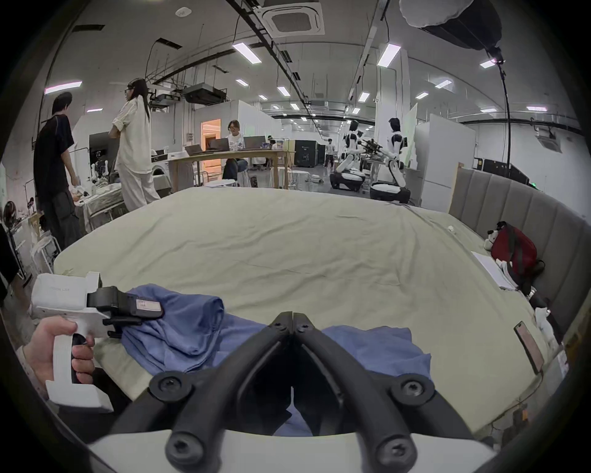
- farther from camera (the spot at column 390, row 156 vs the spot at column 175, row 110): the spot at column 175, row 110
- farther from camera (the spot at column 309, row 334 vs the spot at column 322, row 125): the spot at column 322, row 125
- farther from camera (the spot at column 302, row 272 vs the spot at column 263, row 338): the spot at column 302, row 272
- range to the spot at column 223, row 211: 70.0 cm
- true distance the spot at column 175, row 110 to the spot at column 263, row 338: 857.2 cm
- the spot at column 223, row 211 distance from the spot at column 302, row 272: 50.0 cm
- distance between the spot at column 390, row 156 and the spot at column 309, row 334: 299.9 cm
